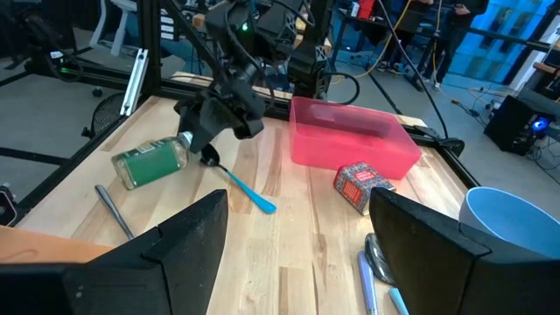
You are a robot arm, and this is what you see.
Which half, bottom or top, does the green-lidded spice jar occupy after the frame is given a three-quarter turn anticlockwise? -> top
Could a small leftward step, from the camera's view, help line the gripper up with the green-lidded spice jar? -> yes
